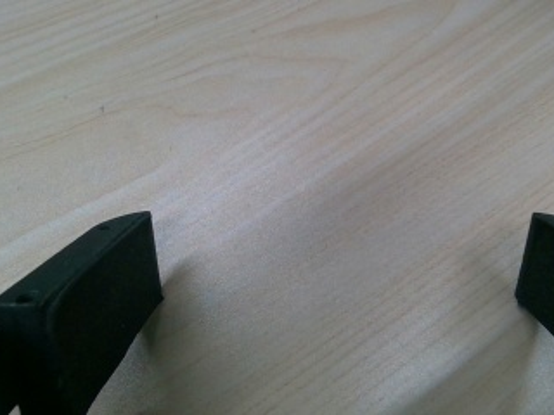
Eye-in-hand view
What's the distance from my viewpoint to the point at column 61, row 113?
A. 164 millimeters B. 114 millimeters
A

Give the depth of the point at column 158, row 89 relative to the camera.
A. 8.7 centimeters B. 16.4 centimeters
B

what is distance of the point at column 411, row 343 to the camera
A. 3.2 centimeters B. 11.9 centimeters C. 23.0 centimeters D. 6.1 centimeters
B

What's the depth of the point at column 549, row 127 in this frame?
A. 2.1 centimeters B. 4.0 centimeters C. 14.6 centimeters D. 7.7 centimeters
C

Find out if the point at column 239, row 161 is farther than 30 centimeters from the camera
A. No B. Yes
A

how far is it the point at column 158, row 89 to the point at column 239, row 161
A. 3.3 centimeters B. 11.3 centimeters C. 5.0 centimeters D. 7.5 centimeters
C

